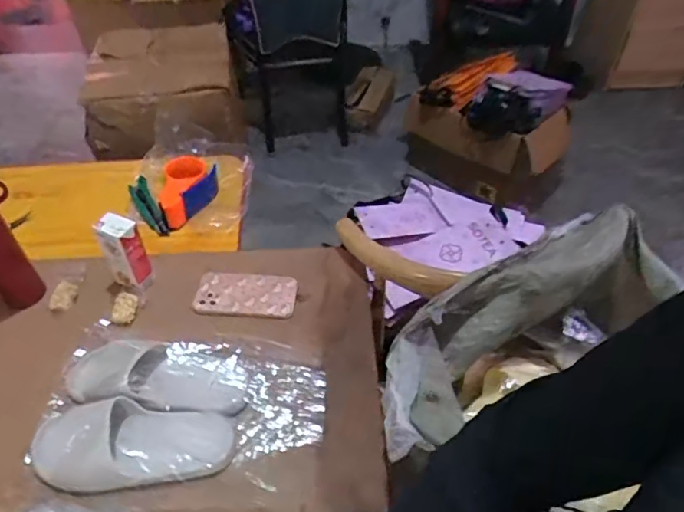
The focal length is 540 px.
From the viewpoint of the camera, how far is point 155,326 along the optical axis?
0.808 m

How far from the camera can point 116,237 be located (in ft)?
2.612

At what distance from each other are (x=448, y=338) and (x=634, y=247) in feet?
1.196

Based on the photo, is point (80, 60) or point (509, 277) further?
point (80, 60)

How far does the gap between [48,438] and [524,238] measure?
2.894 ft

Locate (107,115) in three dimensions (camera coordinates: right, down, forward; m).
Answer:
(-0.660, -0.396, 1.521)

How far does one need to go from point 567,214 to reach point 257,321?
1500 millimetres

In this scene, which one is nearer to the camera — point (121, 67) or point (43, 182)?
point (43, 182)

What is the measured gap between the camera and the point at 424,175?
76.93 inches

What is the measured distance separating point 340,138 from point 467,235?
3.799 ft

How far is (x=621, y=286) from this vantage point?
3.042ft

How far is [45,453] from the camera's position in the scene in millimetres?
660

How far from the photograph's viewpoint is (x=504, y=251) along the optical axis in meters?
1.013

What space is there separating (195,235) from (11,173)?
0.454m

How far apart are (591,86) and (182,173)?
1686 millimetres

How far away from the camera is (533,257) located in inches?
32.53

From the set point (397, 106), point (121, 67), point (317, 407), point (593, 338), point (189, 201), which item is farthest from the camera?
point (397, 106)

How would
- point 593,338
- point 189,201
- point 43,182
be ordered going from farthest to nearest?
1. point 43,182
2. point 189,201
3. point 593,338

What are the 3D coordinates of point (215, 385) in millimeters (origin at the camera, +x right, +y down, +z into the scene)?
(-172, 177, 736)

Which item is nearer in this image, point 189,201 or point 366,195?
point 189,201

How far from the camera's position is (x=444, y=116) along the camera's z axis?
1725 millimetres

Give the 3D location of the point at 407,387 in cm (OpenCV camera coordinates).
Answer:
(8.2, 16.4, 67.4)

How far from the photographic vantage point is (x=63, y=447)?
2.155ft
